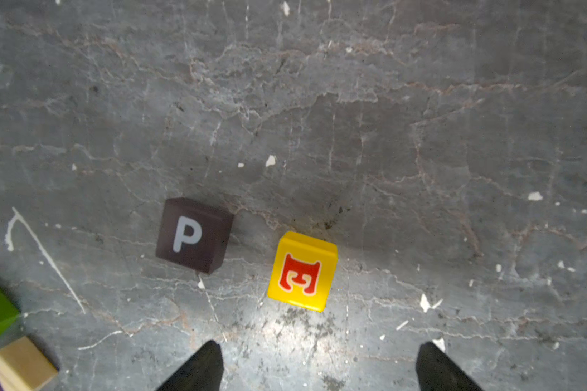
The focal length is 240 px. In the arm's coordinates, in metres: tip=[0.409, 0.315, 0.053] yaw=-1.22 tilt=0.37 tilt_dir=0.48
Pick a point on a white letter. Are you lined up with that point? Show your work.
White letter: at (184, 221)
Where the gripper would land: (328, 302)
Gap right in the picture: about -0.071 m
Gap up in the picture: about 0.044 m
Picture right, in the arm's axes = (cos(yaw), sin(yaw)) = (cos(-1.22), sin(-1.22)) = (0.344, -0.939)
Picture up, in the arm's axes = (-sin(yaw), cos(yaw)) = (0.939, 0.344)
Move = gap right * picture right + gap up * picture up = -0.071 * (0.344, -0.939) + 0.044 * (0.939, 0.344) = (0.017, 0.082) m
New position = tip + move = (0.409, 0.315) + (0.017, 0.082) = (0.426, 0.397) m
Length of the move = sqrt(0.017^2 + 0.082^2) = 0.084 m
Lined up (within 0.02 m)? 0.084 >= 0.02, so no
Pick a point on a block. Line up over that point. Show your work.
Block: at (305, 261)
Where the gripper would land: (328, 302)
Gap right in the picture: about -0.010 m
Gap up in the picture: about 0.027 m
Picture right, in the arm's axes = (cos(yaw), sin(yaw)) = (cos(-1.22), sin(-1.22)) = (0.344, -0.939)
Picture up, in the arm's axes = (-sin(yaw), cos(yaw)) = (0.939, 0.344)
Move = gap right * picture right + gap up * picture up = -0.010 * (0.344, -0.939) + 0.027 * (0.939, 0.344) = (0.022, 0.019) m
New position = tip + move = (0.409, 0.315) + (0.022, 0.019) = (0.431, 0.334) m
Length of the move = sqrt(0.022^2 + 0.019^2) = 0.029 m
Lined up to begin with (within 0.02 m)? 0.029 >= 0.02, so no
